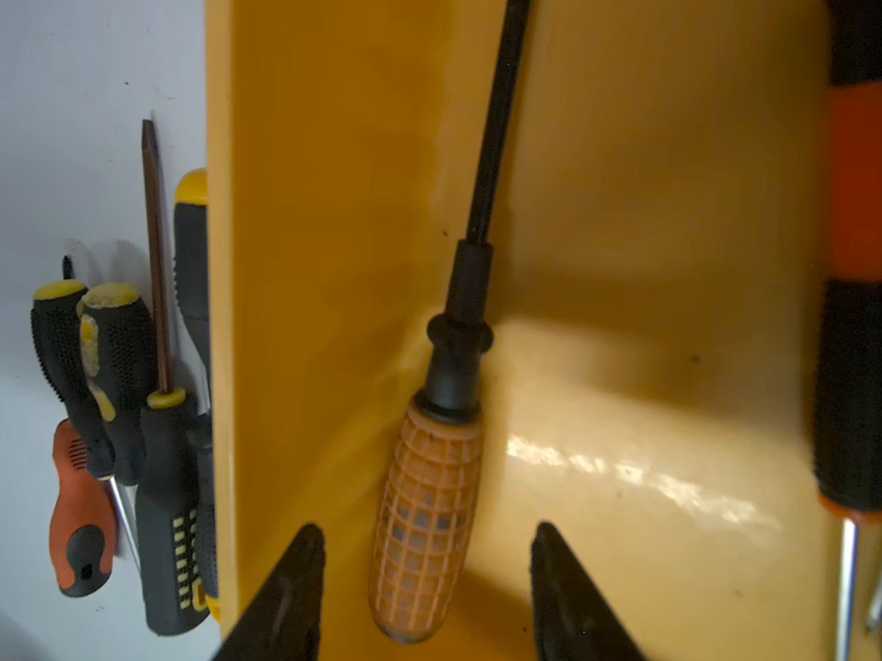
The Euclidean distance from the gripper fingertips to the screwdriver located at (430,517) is 2.5cm.
